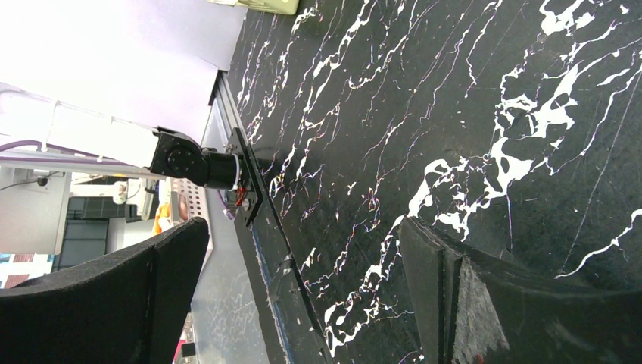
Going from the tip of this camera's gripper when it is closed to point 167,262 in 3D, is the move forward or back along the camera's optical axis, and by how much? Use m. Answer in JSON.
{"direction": "back", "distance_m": 0.044}

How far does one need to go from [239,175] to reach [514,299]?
0.518 metres

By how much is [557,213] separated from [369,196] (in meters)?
0.149

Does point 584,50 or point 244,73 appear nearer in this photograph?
point 584,50

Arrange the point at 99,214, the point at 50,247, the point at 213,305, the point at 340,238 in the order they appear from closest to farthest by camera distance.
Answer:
the point at 340,238 < the point at 213,305 < the point at 50,247 < the point at 99,214

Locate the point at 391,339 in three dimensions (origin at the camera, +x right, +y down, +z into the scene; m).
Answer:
(0.056, 0.121, 0.258)

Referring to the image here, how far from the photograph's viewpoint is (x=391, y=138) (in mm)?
278

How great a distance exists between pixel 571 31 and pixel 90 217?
2.931 m

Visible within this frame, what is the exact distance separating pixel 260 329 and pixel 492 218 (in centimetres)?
37.3

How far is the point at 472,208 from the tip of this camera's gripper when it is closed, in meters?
0.123

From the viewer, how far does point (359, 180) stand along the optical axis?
0.308 meters

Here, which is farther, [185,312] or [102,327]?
[185,312]

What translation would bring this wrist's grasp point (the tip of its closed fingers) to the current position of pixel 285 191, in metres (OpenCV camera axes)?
(-0.040, -0.009, 0.285)

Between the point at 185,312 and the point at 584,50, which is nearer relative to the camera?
the point at 185,312

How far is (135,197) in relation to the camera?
4.677 feet

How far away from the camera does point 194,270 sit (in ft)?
0.425

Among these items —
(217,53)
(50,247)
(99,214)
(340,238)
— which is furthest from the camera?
(99,214)

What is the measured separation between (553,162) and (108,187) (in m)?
1.662

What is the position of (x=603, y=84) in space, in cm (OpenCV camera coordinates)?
(13.9, -5.0, 16.0)

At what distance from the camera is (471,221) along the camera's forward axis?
212 millimetres

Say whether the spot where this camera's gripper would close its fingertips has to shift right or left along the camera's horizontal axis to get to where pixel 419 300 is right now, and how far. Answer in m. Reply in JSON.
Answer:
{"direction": "right", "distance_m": 0.045}

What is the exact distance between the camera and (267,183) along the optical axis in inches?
19.06

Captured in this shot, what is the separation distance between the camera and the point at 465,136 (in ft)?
0.720

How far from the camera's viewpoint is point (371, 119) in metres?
0.302

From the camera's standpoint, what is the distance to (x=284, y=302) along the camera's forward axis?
414 millimetres

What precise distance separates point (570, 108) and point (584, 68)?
0.81 inches

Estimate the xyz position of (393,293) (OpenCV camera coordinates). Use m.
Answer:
(0.057, 0.086, 0.261)
